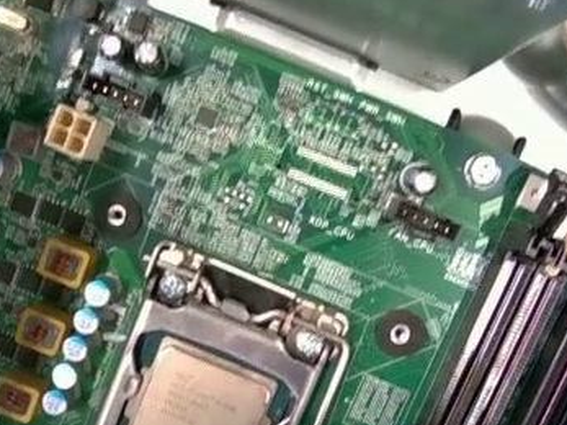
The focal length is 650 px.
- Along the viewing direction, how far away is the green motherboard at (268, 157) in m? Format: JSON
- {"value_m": 0.158}
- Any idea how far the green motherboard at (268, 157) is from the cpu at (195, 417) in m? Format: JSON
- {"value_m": 0.066}
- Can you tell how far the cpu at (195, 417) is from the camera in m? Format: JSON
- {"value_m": 0.155}
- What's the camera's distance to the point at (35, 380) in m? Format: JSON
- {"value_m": 0.156}
